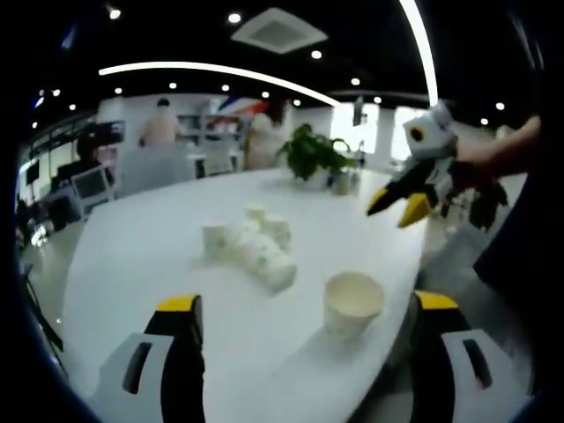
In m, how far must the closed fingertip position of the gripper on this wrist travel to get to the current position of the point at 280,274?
0.17

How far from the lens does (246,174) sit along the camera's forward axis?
1.21 meters

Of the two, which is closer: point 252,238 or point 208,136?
point 252,238

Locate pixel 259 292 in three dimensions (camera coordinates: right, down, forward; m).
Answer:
(-0.069, 0.126, 0.292)

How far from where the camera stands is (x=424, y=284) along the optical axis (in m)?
0.31

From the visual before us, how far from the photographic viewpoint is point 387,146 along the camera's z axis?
15.302ft

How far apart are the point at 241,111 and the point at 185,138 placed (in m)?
1.87

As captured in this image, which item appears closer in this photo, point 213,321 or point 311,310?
point 213,321

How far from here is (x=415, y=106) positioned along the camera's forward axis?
12.449 feet

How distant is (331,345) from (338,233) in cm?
34.4

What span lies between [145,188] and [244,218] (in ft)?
2.55

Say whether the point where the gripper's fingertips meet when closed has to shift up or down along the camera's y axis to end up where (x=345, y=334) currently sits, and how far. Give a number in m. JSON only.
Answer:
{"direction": "down", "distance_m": 0.087}

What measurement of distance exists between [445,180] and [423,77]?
4.35 m

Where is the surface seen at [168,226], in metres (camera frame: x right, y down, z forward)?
(-0.398, 0.029, 0.464)

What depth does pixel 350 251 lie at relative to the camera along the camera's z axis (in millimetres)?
428

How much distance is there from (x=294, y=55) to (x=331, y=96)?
7.662ft

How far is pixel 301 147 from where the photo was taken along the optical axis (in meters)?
0.81

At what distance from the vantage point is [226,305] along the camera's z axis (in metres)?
0.25

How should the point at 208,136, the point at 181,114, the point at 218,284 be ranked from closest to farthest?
the point at 218,284 < the point at 181,114 < the point at 208,136

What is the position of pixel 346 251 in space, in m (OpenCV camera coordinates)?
(0.108, 0.082, 0.427)

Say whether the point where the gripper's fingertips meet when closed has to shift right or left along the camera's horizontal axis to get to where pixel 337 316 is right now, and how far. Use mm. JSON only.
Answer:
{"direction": "right", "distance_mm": 41}

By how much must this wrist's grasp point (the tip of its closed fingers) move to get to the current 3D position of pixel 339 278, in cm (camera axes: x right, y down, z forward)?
(5.0, 2.6, 9.4)

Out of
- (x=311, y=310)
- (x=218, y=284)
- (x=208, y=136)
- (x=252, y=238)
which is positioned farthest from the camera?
(x=208, y=136)

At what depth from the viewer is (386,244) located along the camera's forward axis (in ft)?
1.54

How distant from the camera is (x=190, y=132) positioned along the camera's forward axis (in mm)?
3937

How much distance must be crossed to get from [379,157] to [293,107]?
3.51 metres

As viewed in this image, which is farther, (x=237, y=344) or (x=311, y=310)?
(x=311, y=310)
